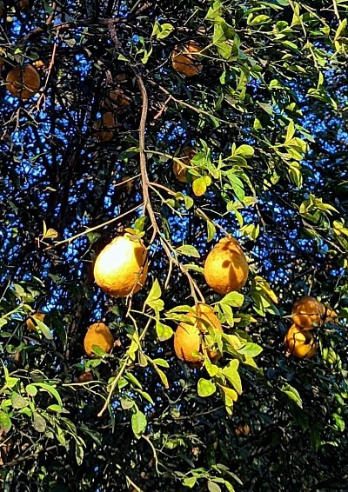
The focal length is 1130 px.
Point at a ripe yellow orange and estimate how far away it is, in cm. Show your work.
Position in the image: (122, 267)
Opposite edges: (110, 295), (135, 238)
Span in pixels = √((135 - 110)² + (295 - 238)²) = 62 px
Physical span ≈ 8.5 cm
Distance from the camera = focal length × physical span / span in pixels = 1130 × 8.5 / 62 = 154.9 cm
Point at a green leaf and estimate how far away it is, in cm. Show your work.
Position in the image: (233, 375)
Opposite edges: (230, 361), (239, 394)
Span in pixels = √((239 - 230)² + (394 - 361)²) = 34 px
Physical span ≈ 4.5 cm
Distance from the camera = focal length × physical span / span in pixels = 1130 × 4.5 / 34 = 149.6 cm
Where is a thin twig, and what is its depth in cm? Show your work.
Position in the image: (94, 228)
Opposite edges: (44, 249), (142, 205)
Span in pixels = √((142 - 44)² + (249 - 205)²) = 107 px
Physical span ≈ 14.0 cm
Distance from the camera = focal length × physical span / span in pixels = 1130 × 14.0 / 107 = 147.9 cm
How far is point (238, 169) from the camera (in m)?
1.635
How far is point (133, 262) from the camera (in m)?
1.529
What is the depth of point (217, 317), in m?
1.513
